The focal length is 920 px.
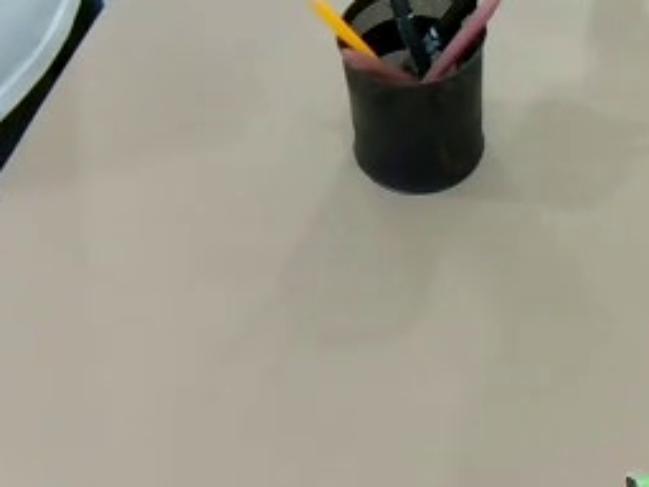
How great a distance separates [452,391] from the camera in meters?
0.488

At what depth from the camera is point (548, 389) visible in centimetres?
48.1

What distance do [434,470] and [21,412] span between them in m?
0.239

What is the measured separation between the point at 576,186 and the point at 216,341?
0.236m

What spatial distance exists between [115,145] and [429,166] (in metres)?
0.216

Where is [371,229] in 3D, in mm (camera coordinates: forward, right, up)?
(551, 28, 8)

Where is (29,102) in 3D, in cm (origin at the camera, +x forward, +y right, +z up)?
(81.3, -27.2, 13.0)

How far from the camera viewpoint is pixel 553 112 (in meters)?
0.581

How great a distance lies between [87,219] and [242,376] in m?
0.156

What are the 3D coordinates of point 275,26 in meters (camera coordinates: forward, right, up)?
(0.652, -0.036, 0.156)

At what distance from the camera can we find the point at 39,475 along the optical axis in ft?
1.605

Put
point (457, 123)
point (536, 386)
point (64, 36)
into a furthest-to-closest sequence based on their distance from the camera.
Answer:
point (64, 36)
point (457, 123)
point (536, 386)

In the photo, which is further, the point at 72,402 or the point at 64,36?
the point at 64,36

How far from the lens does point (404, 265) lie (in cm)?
53.3

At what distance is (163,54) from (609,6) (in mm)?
324

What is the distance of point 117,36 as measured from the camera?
26.25 inches

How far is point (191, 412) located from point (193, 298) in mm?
72

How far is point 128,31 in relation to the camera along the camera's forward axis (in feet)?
2.191

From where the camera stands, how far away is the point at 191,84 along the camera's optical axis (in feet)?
2.067

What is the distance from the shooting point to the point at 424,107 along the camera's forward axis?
497 millimetres

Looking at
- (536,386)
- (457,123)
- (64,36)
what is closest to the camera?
(536,386)
